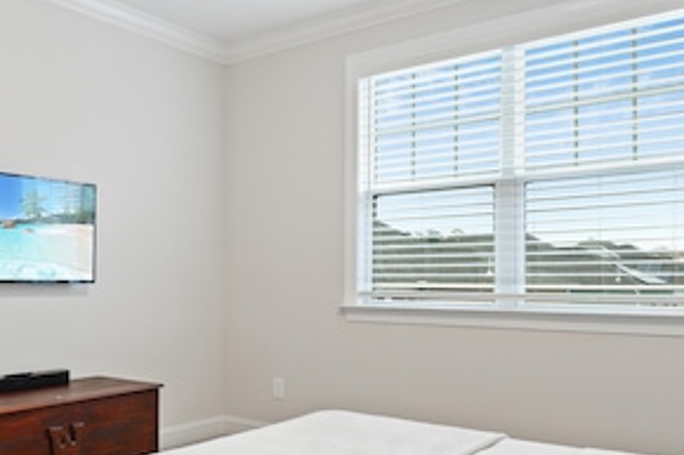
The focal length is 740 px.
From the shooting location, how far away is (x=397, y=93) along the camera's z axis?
440cm

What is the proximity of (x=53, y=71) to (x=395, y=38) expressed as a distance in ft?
6.26

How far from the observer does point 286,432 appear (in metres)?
2.56

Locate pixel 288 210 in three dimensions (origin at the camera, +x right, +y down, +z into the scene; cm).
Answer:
(-35, -10, 468)

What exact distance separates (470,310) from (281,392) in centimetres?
137

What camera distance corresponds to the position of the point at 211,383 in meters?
4.81

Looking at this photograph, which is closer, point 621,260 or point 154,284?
point 621,260

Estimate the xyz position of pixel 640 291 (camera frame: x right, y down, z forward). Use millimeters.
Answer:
(1344, 303, 3635)

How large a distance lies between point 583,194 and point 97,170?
101 inches

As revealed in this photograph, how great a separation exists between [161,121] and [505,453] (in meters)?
3.03

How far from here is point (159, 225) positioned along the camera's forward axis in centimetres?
450

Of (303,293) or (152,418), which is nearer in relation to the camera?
(152,418)

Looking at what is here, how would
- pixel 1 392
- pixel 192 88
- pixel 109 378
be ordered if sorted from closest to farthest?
1. pixel 1 392
2. pixel 109 378
3. pixel 192 88

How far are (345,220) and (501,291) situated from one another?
3.27 ft

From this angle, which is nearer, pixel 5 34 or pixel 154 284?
pixel 5 34

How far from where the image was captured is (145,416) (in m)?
3.72

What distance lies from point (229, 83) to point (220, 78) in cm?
7

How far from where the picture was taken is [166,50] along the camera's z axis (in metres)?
4.60

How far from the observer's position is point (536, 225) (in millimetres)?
3937

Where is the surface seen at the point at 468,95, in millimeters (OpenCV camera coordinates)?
(650, -699, 4173)

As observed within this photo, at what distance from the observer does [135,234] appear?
4340 millimetres

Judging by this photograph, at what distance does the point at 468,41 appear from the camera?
412 centimetres

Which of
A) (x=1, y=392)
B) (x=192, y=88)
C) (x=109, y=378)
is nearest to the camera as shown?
(x=1, y=392)
